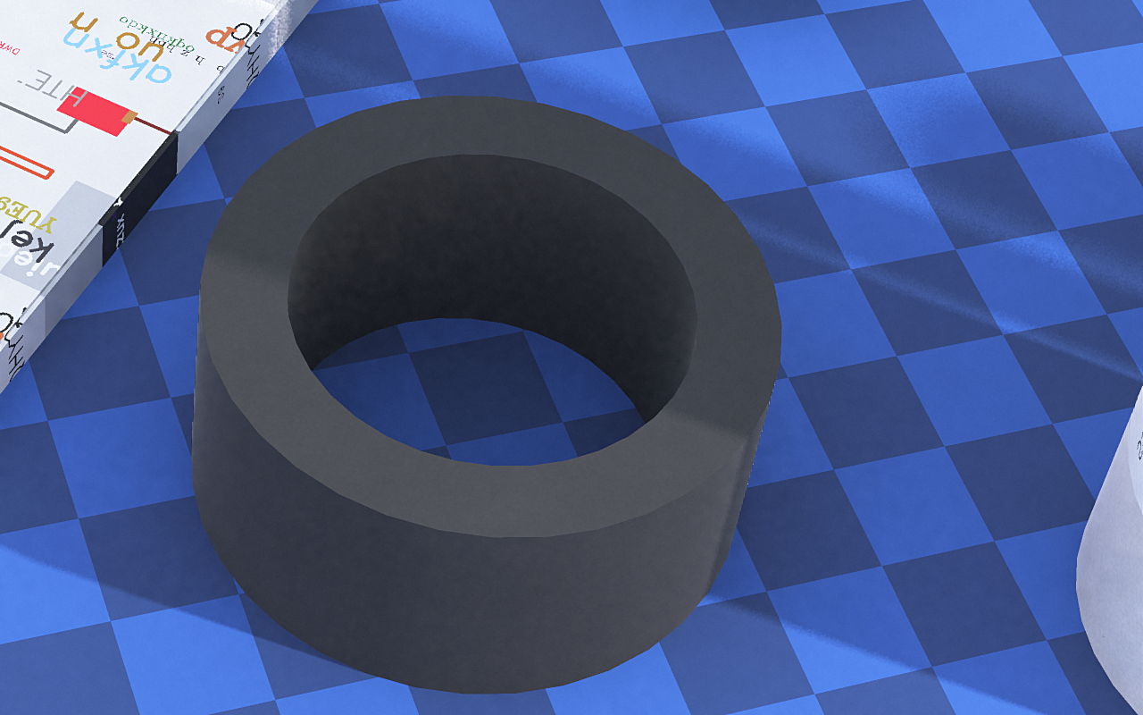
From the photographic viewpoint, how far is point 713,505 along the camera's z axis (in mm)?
574

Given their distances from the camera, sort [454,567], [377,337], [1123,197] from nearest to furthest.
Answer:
[454,567], [377,337], [1123,197]

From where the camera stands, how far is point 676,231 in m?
0.601

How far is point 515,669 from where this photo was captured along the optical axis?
1.904 ft

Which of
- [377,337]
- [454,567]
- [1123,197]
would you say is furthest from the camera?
[1123,197]

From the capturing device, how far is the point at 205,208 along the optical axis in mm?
655

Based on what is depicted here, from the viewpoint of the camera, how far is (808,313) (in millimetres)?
657

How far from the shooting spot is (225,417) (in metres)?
0.568

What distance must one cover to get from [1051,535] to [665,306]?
0.298 ft

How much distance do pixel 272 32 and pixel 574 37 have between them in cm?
6.8

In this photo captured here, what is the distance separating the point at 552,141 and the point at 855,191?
0.095m

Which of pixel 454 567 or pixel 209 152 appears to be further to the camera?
pixel 209 152

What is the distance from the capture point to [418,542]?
0.552m

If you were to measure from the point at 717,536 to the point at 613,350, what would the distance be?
5.9 centimetres

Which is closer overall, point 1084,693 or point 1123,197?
point 1084,693

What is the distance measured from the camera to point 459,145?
1.996 ft

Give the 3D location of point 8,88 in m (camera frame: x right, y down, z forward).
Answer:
(-0.116, -0.055, 0.651)

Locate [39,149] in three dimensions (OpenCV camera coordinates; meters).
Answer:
(-0.108, -0.042, 0.641)

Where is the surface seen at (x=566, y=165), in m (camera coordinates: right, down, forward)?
(-0.001, -0.037, 0.608)

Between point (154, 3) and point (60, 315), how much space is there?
80mm

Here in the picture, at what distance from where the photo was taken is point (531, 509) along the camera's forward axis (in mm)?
553

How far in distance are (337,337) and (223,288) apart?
57mm

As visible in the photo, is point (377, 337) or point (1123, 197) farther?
point (1123, 197)
